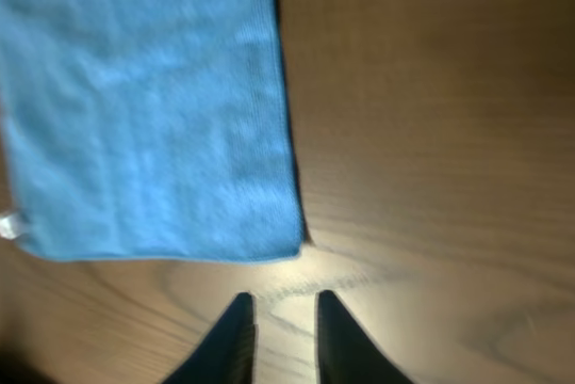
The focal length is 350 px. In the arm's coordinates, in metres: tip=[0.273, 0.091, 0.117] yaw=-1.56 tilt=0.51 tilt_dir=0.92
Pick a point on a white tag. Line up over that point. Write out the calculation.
White tag: at (5, 220)
Where the gripper would land: (366, 223)
Offset right in the image ~ -0.363 m
Offset up in the image ~ -0.030 m
Image right, in the arm's axes = (cos(yaw), sin(yaw)) = (cos(-1.56), sin(-1.56)) = (0.011, -1.000)
Image up, in the arm's axes = (-sin(yaw), cos(yaw)) = (1.000, 0.011)
Move = offset right * image right + offset up * image up = -0.363 * (0.011, -1.000) + (-0.030) * (1.000, 0.011) = (-0.034, 0.363) m
Goal = tip + move = (0.273, 0.091) + (-0.034, 0.363) = (0.239, 0.454) m
Length of the move = sqrt((-0.034)**2 + 0.363**2) = 0.365 m
Lined up before the move (within 0.02 m)? 0.365 >= 0.02, so no
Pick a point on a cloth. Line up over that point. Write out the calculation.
Cloth: at (138, 86)
Where the gripper would land: (366, 223)
Offset right in the image ~ -0.174 m
Offset up in the image ~ 0.091 m
Image right, in the arm's axes = (cos(yaw), sin(yaw)) = (cos(-1.56), sin(-1.56)) = (0.011, -1.000)
Image up, in the arm's axes = (-sin(yaw), cos(yaw)) = (1.000, 0.011)
Move = offset right * image right + offset up * image up = -0.174 * (0.011, -1.000) + 0.091 * (1.000, 0.011) = (0.089, 0.175) m
Goal = tip + move = (0.273, 0.091) + (0.089, 0.175) = (0.362, 0.266) m
Length of the move = sqrt(0.089**2 + 0.175**2) = 0.196 m
Lined up before the move (within 0.02 m)? 0.196 >= 0.02, so no
